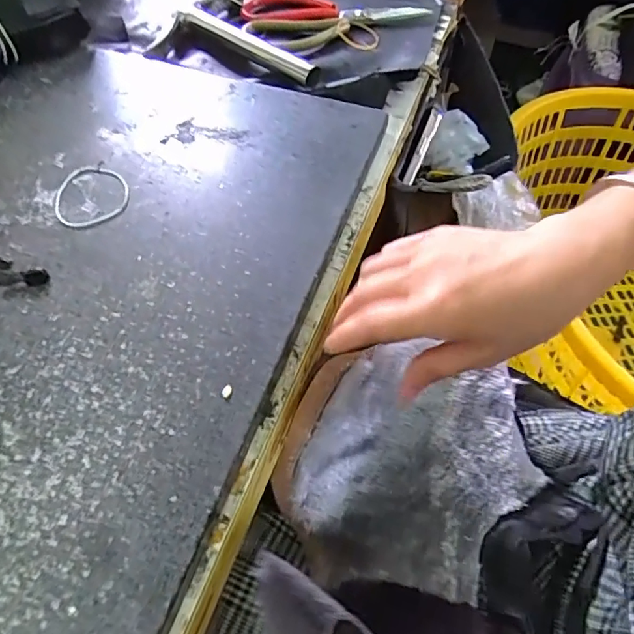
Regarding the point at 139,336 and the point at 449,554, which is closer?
the point at 139,336

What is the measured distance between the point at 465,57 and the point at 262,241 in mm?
387

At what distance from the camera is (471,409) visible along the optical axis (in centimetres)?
36.2

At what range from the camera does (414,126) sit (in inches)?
17.81

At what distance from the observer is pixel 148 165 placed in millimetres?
377

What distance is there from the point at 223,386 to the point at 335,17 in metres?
0.41

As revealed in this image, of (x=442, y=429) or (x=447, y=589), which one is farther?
(x=442, y=429)

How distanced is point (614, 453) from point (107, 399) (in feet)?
0.91

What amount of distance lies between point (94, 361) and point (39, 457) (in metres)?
0.05

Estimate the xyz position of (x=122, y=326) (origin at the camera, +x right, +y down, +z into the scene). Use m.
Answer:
(-0.113, 0.004, 0.306)

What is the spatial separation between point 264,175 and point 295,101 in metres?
0.09

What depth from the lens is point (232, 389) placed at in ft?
0.93

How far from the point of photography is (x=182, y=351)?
296mm

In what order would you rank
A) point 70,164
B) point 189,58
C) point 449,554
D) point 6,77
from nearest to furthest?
point 449,554 → point 70,164 → point 6,77 → point 189,58

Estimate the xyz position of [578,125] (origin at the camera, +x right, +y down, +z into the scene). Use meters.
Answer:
(0.451, -0.331, 0.837)

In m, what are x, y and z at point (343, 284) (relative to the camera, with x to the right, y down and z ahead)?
(0.019, -0.024, 0.360)

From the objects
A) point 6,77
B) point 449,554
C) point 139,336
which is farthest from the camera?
point 6,77

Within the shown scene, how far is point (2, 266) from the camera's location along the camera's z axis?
327mm

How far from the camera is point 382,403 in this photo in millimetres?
363

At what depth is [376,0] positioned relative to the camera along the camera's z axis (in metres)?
0.54

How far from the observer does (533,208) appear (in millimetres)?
481

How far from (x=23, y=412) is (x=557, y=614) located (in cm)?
31.5
